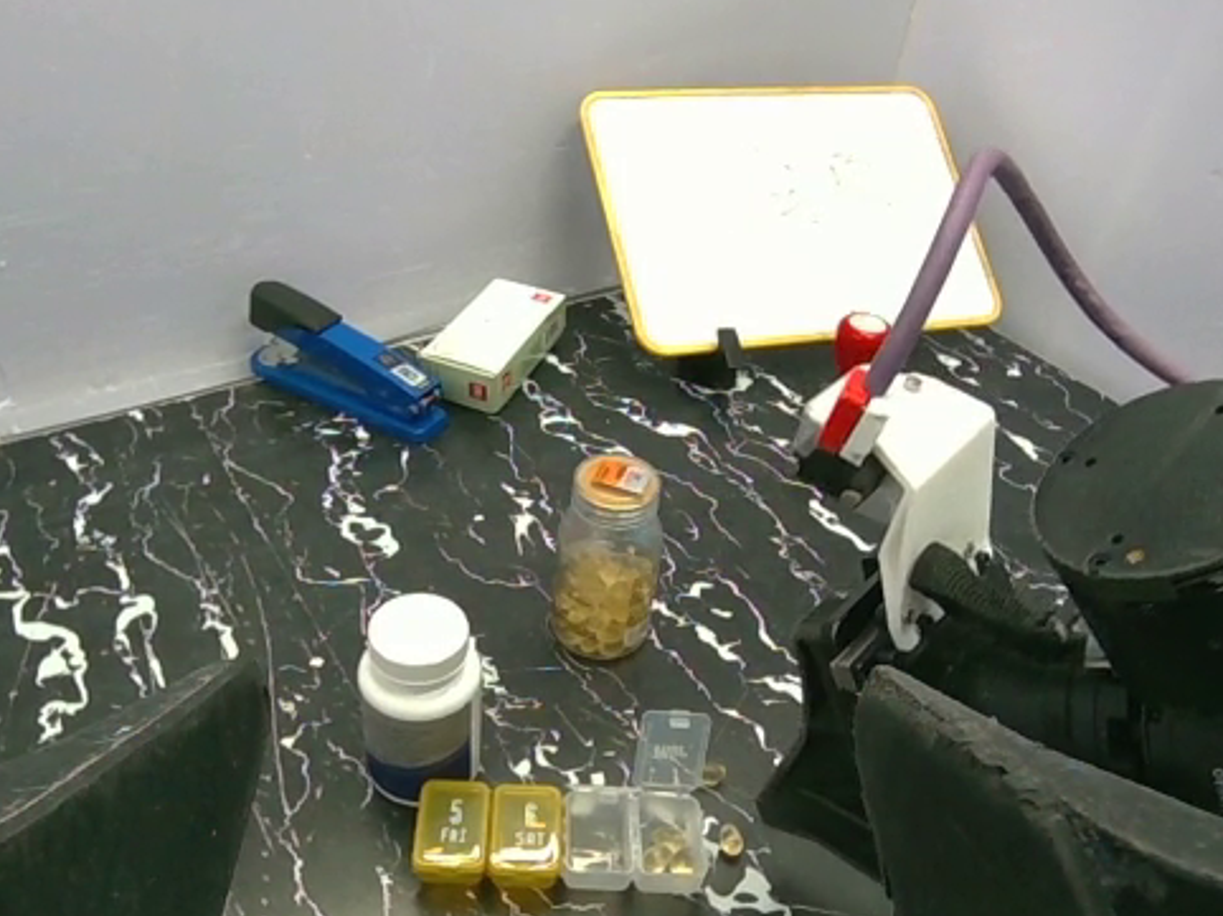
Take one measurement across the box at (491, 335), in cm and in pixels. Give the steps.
Physical size ≈ 6.4 cm
Edges: (464, 308), (529, 373)
Apparent size = √((529 − 464)² + (373 − 308)²) = 92 px
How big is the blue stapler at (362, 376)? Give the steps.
Physical size ≈ 14.7 cm
Edges: (251, 321), (448, 419)
Apparent size = √((448 − 251)² + (419 − 321)²) = 220 px
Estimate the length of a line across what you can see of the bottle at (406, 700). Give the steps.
Physical size ≈ 4.6 cm
Edges: (364, 700), (480, 700)
Apparent size = 480 − 364 = 116 px
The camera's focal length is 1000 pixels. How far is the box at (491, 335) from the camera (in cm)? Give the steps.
Depth = focal length × physical size / apparent size = 1000 × 6.4 / 92 = 69.6 cm
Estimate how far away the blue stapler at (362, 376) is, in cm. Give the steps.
Depth = focal length × physical size / apparent size = 1000 × 14.7 / 220 = 66.8 cm
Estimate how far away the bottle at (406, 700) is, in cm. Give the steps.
Depth = focal length × physical size / apparent size = 1000 × 4.6 / 116 = 39.7 cm
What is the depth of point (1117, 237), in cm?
73.2
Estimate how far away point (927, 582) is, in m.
0.28
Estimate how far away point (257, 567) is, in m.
0.53
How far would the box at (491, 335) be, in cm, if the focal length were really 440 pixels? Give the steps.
Depth = focal length × physical size / apparent size = 440 × 6.4 / 92 = 30.6 cm
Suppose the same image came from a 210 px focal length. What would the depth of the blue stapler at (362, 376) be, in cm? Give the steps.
Depth = focal length × physical size / apparent size = 210 × 14.7 / 220 = 14.0 cm
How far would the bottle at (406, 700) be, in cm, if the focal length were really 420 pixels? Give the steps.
Depth = focal length × physical size / apparent size = 420 × 4.6 / 116 = 16.7 cm
